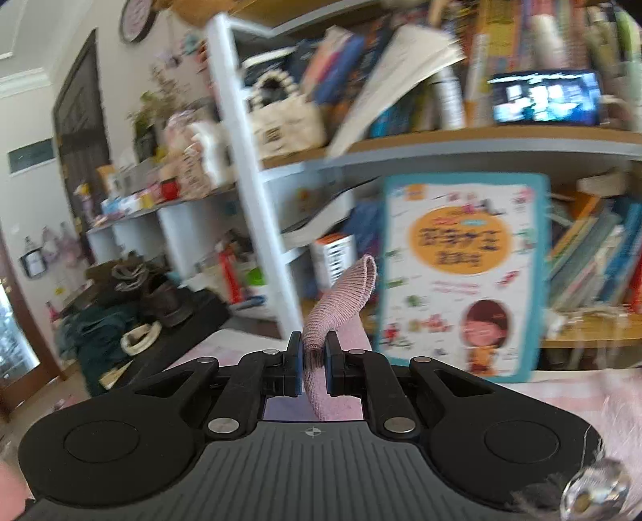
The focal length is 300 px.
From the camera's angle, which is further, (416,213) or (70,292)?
(70,292)

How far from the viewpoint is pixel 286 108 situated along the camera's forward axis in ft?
1.310

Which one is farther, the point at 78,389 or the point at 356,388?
the point at 78,389

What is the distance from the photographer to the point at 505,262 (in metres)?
0.326

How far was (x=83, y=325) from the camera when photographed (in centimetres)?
51.6

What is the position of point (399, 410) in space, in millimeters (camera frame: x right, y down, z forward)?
(20, 33, 61)

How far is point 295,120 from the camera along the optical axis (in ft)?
1.321

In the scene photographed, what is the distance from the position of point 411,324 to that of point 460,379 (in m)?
0.352

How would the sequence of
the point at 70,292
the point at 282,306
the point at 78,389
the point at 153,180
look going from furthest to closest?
the point at 70,292, the point at 78,389, the point at 153,180, the point at 282,306

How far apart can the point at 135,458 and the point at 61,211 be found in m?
2.734

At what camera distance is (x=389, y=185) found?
41.8 centimetres

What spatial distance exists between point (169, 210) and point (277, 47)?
520 millimetres

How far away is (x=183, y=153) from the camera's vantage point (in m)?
0.514

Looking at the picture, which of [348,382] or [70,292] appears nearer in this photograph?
[348,382]

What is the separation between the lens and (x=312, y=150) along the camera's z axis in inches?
15.33

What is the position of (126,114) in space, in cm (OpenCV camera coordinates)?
(-83.3, -69.0, 103.1)

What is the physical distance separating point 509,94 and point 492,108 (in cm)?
3.3

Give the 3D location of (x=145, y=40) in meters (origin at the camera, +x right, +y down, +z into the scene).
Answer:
(-0.660, -0.903, 0.791)

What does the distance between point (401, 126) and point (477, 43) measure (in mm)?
182

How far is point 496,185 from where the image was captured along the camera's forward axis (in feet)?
1.069

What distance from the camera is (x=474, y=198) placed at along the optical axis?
1.134ft

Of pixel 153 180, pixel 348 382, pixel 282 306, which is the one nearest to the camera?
pixel 348 382

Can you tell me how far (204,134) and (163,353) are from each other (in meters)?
0.430
